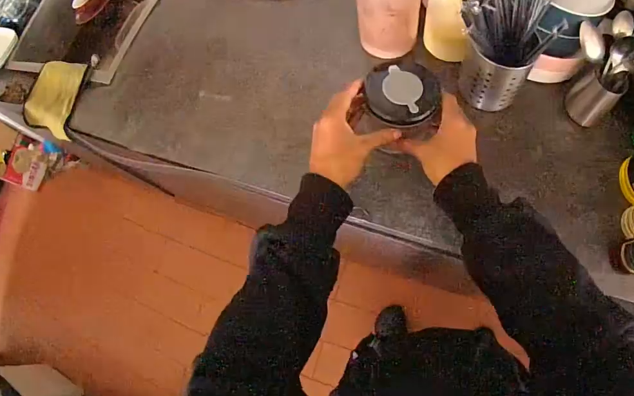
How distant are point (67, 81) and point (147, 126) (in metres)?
0.32

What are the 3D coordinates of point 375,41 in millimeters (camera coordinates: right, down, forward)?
(77, -230, 544)

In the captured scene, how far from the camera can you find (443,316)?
1.15 meters

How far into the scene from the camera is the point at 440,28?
1.623 feet

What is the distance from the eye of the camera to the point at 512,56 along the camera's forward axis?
42.8 cm

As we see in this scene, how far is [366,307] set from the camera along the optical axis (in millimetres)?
1299

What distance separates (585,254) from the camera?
0.44 metres

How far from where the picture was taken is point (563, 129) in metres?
0.51

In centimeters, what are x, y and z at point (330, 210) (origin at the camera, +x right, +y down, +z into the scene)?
(1.4, 1.3, 41.2)

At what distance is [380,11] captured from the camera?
48.6 centimetres

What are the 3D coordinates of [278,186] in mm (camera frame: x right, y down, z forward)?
(-56, -17, 582)

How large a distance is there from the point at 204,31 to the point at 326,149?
427 mm

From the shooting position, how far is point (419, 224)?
51.3 cm

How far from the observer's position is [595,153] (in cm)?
48.6
